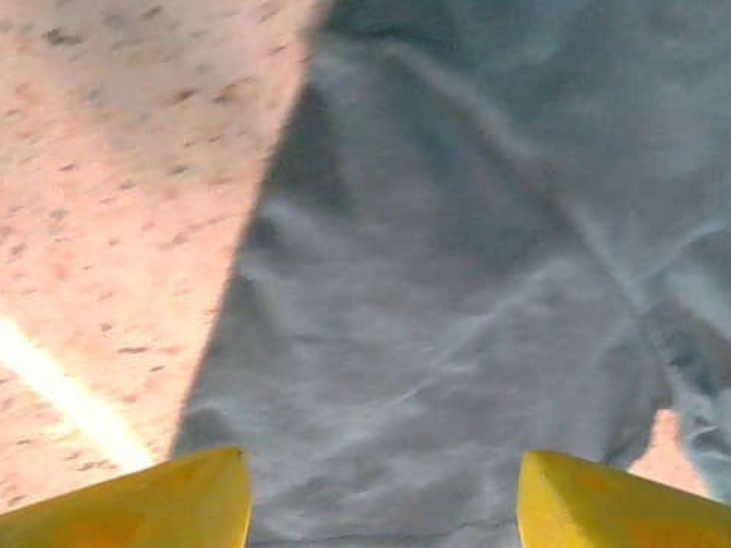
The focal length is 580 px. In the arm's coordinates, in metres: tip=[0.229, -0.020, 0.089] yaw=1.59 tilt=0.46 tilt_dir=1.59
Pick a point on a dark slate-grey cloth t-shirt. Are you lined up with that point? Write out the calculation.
Dark slate-grey cloth t-shirt: at (495, 251)
Going straight down, the gripper lands at: (251, 269)
Error right in the picture ≈ 0.080 m
Error up in the picture ≈ -0.011 m, ignoring height (the point only appears above the landing spot because of the viewpoint)
Picture right, in the arm's axes = (cos(yaw), sin(yaw)) = (cos(1.59), sin(1.59)) = (-0.019, 1.000)
Picture up, in the arm's axes = (-sin(yaw), cos(yaw)) = (-1.000, -0.019)
Move = error right · picture right + error up · picture up = 0.080 · (-0.019, 1.000) + (-0.011) · (-1.000, -0.019) = (0.009, 0.080) m
Target = tip + move = (0.229, -0.020) + (0.009, 0.080) = (0.238, 0.060) m
Distance to move = √(0.009² + 0.080²) = 0.081 m
Lined up (within 0.02 m)? 0.081 ≥ 0.02, so no
